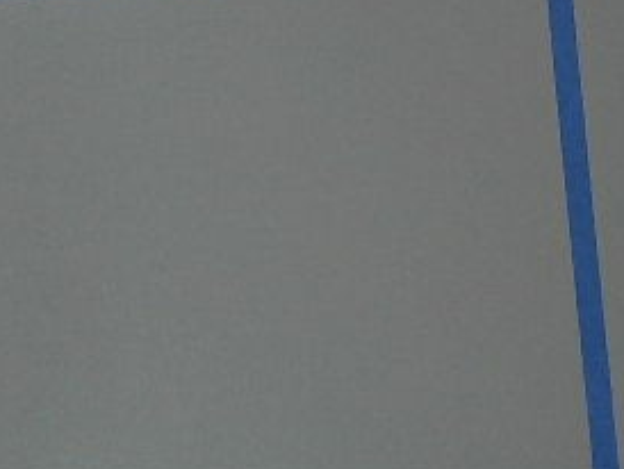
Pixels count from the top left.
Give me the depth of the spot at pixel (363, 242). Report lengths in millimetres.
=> 420
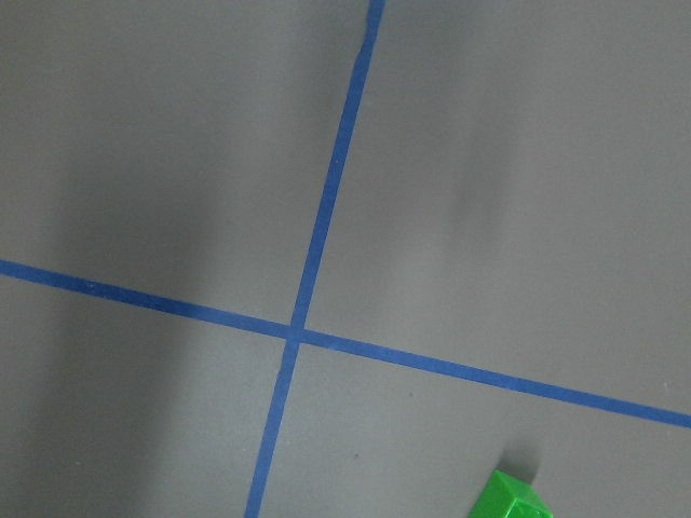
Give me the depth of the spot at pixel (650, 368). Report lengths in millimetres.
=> 369
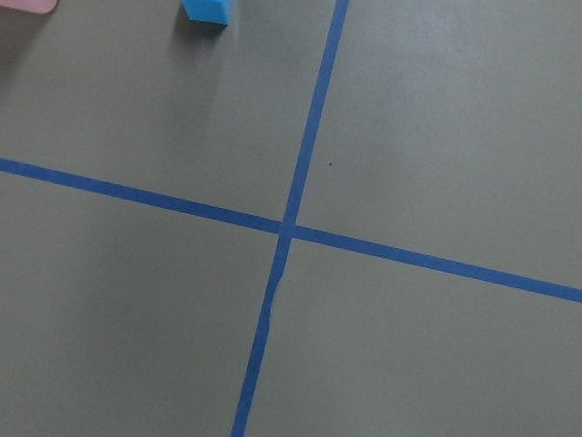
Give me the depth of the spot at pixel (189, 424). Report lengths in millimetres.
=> 405
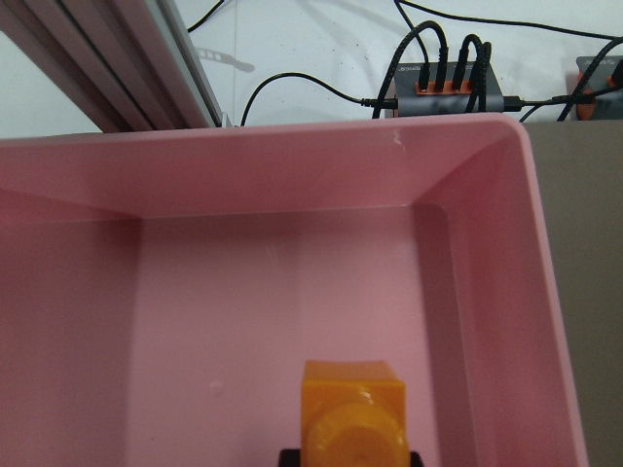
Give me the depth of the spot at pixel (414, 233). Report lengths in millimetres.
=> 292
